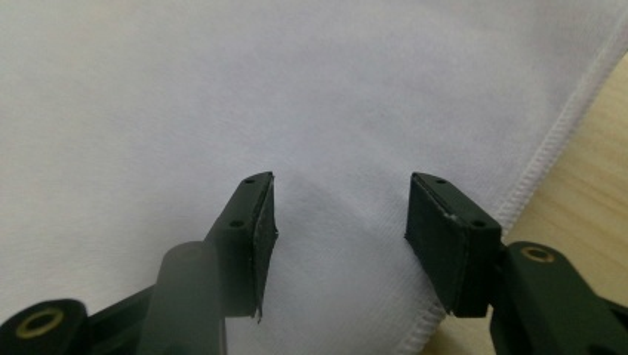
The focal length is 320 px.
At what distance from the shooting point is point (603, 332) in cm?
4.8

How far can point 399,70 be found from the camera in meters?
0.140

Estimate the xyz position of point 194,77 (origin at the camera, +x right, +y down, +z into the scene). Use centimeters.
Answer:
(-6.3, -5.3, 16.9)

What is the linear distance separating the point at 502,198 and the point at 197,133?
0.128m

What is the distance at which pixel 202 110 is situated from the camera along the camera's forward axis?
16.0cm

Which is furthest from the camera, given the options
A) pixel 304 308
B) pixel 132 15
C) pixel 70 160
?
pixel 132 15

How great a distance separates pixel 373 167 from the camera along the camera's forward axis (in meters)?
0.115

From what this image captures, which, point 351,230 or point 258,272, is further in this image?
point 351,230

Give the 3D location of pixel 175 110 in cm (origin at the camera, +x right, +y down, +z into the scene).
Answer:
(-7.0, -3.4, 16.3)

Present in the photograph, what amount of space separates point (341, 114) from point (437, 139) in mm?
41

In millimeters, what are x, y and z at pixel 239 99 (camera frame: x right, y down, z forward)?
(-36, -38, 158)

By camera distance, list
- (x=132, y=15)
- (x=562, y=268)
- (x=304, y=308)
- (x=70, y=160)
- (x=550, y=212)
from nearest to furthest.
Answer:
1. (x=562, y=268)
2. (x=304, y=308)
3. (x=550, y=212)
4. (x=70, y=160)
5. (x=132, y=15)

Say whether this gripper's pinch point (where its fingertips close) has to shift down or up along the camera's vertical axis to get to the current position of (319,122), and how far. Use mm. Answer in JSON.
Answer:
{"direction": "up", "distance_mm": 30}

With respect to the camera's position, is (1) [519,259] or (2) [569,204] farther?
(2) [569,204]

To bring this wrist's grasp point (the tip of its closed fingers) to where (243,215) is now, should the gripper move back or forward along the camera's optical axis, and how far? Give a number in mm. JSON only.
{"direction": "back", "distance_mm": 37}

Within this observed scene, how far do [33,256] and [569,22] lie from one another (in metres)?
0.235

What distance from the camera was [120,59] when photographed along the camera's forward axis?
0.183 meters

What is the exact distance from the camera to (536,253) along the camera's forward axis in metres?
0.066

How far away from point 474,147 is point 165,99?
0.483 ft

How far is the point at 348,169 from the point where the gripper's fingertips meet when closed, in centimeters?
1.1

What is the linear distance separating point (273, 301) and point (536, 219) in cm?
9.4

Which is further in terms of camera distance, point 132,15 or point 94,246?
point 132,15

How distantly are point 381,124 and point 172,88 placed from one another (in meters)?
0.112

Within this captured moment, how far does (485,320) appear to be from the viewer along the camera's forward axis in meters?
0.104

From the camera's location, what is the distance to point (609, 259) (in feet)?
0.357

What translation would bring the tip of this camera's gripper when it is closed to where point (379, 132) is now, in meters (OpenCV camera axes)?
(0.017, -0.024, 0.013)

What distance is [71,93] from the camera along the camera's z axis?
178mm
